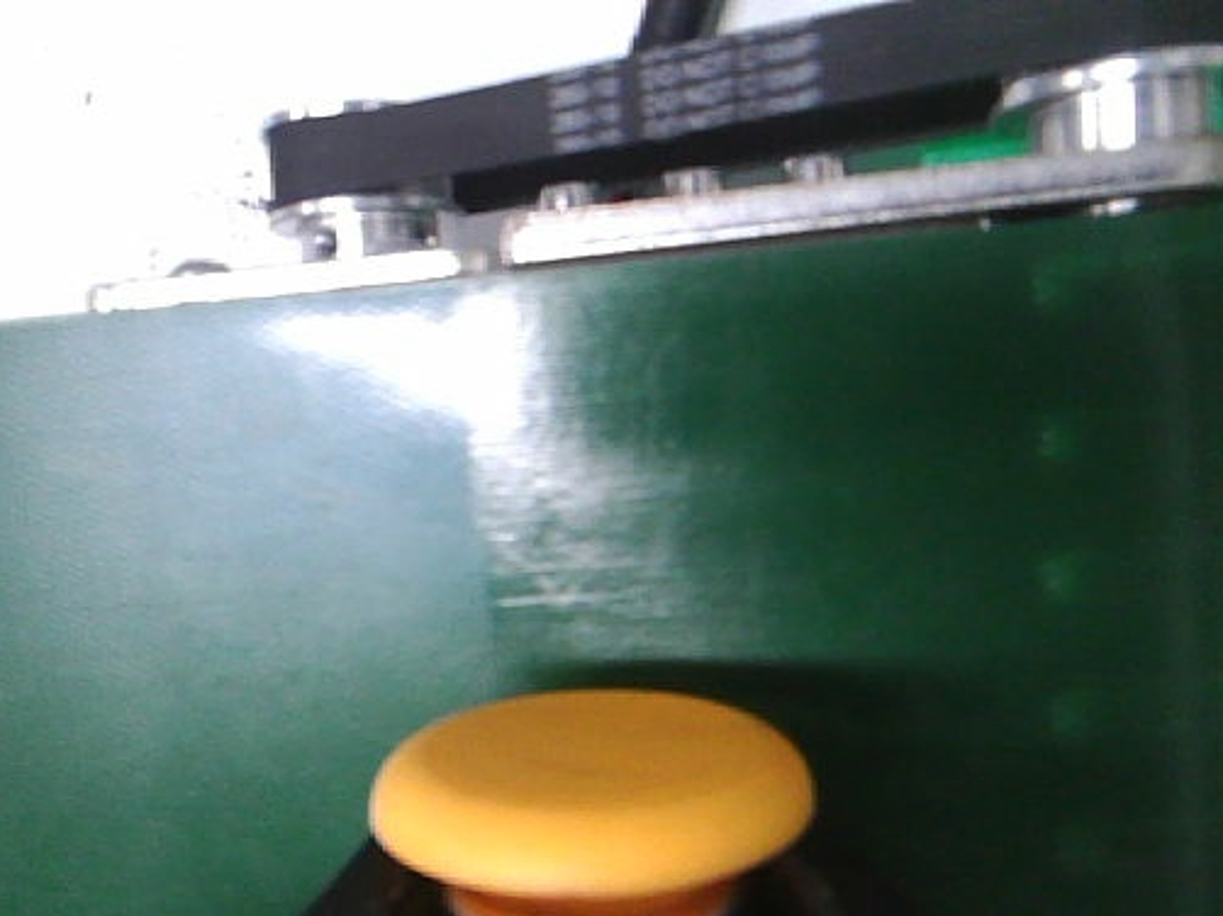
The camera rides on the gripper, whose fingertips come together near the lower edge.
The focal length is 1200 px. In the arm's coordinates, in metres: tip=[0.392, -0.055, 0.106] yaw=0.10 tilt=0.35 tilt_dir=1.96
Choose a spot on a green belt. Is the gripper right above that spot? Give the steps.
Green belt: at (108, 610)
Spot straight below the gripper: (617, 885)
Error right in the image ≈ -0.062 m
Error up in the image ≈ 0.027 m
Image right, in the arm's axes = (cos(yaw), sin(yaw)) = (cos(0.10), sin(0.10)) = (0.995, 0.100)
Image up, in the arm's axes = (-sin(yaw), cos(yaw)) = (-0.100, 0.995)
Move = error right × image right + error up × image up = -0.062 × (0.995, 0.100) + 0.027 × (-0.100, 0.995) = (-0.064, 0.021) m
Goal = tip + move = (0.392, -0.055) + (-0.064, 0.021) = (0.328, -0.034) m
Length of the move = √((-0.064)² + 0.021²) = 0.067 m
Lined up (within 0.02 m)? 0.067 ≥ 0.02, so no
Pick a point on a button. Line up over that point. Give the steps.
Button: at (590, 792)
Spot straight below the gripper: (617, 885)
Error right in the image ≈ 0.001 m
Error up in the image ≈ 0.015 m
Image right, in the arm's axes = (cos(yaw), sin(yaw)) = (cos(0.10), sin(0.10)) = (0.995, 0.100)
Image up, in the arm's axes = (-sin(yaw), cos(yaw)) = (-0.100, 0.995)
Move = error right × image right + error up × image up = 0.001 × (0.995, 0.100) + 0.015 × (-0.100, 0.995) = (-0.001, 0.015) m
Goal = tip + move = (0.392, -0.055) + (-0.001, 0.015) = (0.391, -0.040) m
Length of the move = √((-0.001)² + 0.015²) = 0.015 m
Lined up before the move (within 0.02 m)? 0.015 < 0.02, so yes
